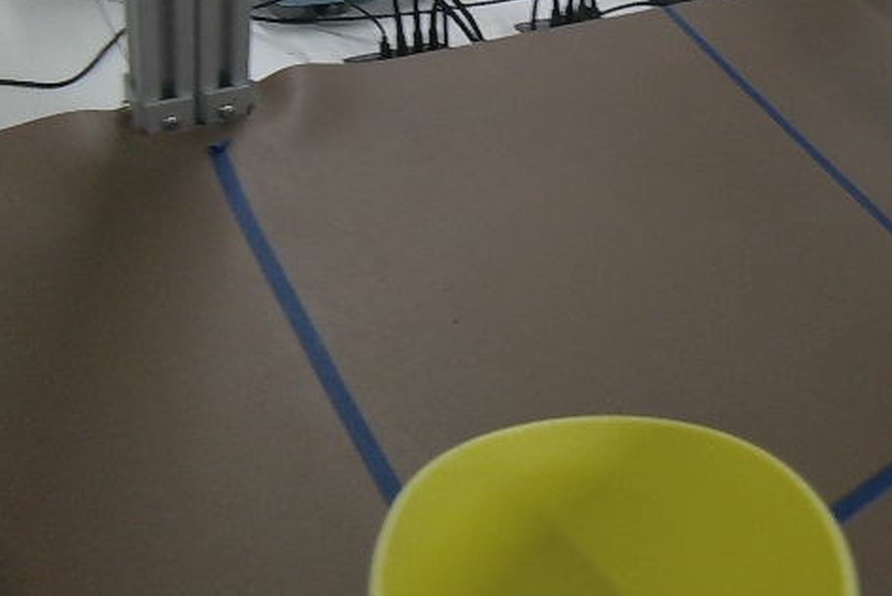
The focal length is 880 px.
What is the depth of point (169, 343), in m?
0.424
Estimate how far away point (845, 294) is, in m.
0.562
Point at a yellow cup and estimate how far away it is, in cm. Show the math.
Pixel: (571, 528)
Edges: (382, 528), (838, 528)
Size in pixels = 838 − 382 = 456 px
Actual size ≈ 8.7 cm
Distance = focal length × actual size ÷ size in pixels = 880 × 8.7 ÷ 456 = 16.8 cm
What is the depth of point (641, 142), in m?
0.618
